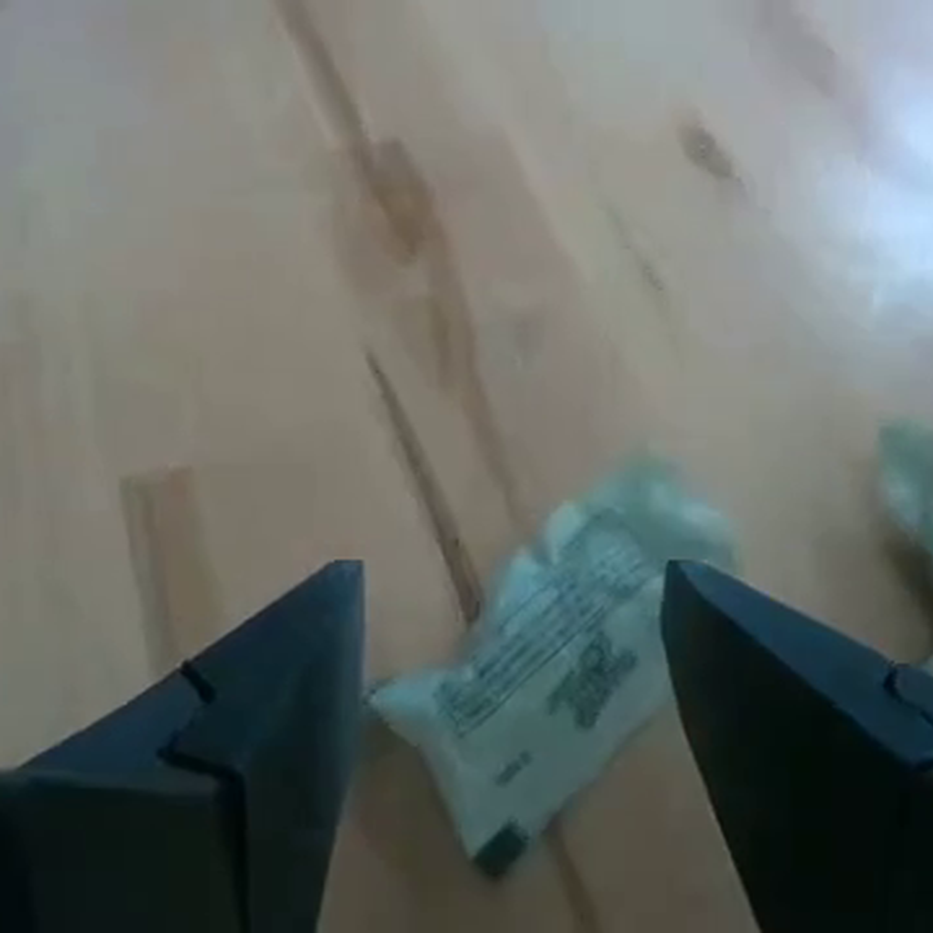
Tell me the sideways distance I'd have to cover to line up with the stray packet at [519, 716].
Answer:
0.002 m to the left.
